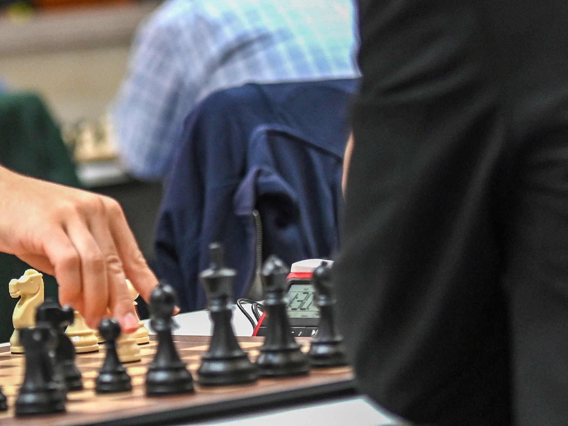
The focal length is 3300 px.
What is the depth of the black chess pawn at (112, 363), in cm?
176.3
